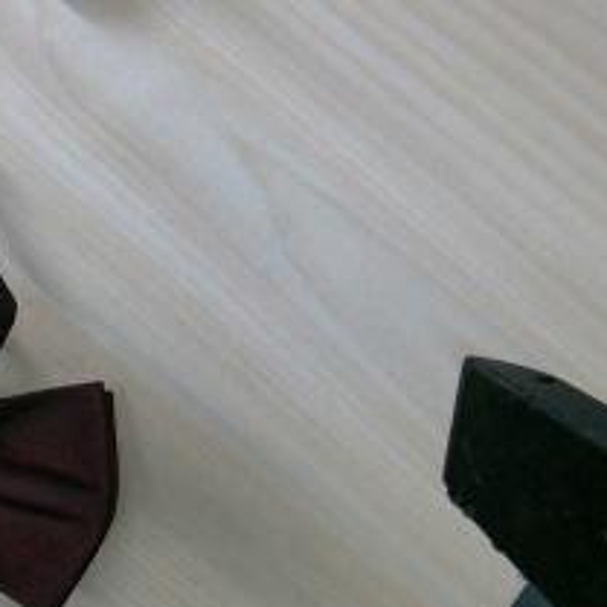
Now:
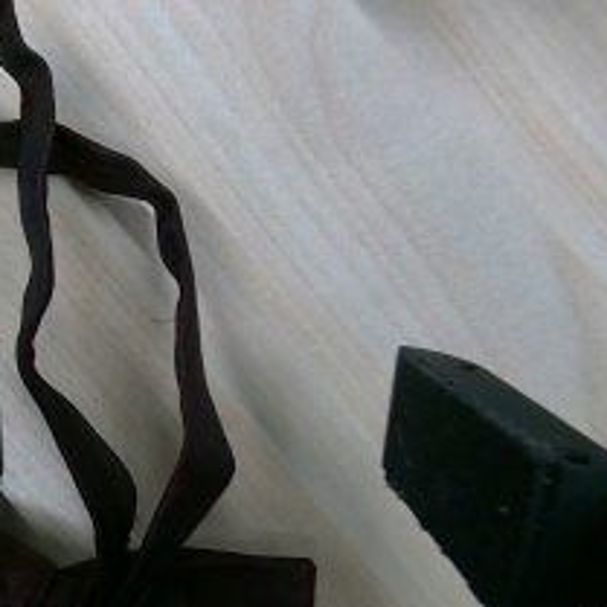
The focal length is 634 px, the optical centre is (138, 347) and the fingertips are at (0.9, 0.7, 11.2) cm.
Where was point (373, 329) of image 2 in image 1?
[121, 218]
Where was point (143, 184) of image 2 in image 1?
out of view
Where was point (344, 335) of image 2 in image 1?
[101, 225]
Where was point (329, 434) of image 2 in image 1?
[103, 297]
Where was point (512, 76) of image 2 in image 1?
[179, 34]
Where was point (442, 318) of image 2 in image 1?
[167, 201]
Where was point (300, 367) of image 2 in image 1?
[74, 253]
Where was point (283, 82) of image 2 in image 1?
[25, 62]
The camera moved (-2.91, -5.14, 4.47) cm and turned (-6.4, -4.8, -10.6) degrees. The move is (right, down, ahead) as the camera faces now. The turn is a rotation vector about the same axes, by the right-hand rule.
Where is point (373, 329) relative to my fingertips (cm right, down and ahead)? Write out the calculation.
Match in image 1: (121, 218)
Lens distortion: small
Corrected for the turn = (121, 218) rotated by (6.4, 4.8, 10.6) degrees = (206, 146)
Disparity in y = 146 - 329 = -183 px
Pixels from centre = 146 - 347 = -201 px
Depth = (focal length * move down - pixels from centre * move ahead) / disparity = (634 * (-5.14) - (-201) * 4.47) / (-183) = (-3258.76 - (-898.47)) / (-183) = -2360.29 / (-183) = 12.9 cm
Right of the camera = (x - centre x) * depth / focal length = (373 - 138) * 12.9 / 634 = 4.8 cm
Down from the camera = (y - centre y) * depth / focal length = (329 - 347) * 12.9 / 634 = -0.4 cm
Offset = (right, down, depth) - fingertips = (4.8, -0.4, 12.9) - (0.9, 0.7, 11.2) = (3.9, -1.1, 1.7) cm
Between the fingers? no
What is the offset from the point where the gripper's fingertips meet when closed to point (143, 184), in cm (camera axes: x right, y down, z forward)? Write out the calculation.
Match in image 1: out of view, so can't triangulate
Depth by eye ≈ 12.4 cm
Right of the camera = (x - centre x) * depth / focal length = (143 - 138) * 12.4 / 634 = 0.1 cm
Down from the camera = (y - centre y) * depth / focal length = (184 - 347) * 12.4 / 634 = -3.2 cm
Offset = (right, down, depth) - fingertips = (0.1, -3.2, 12.4) - (0.9, 0.7, 11.2) = (-0.8, -3.9, 1.2) cm
Between the fingers? no
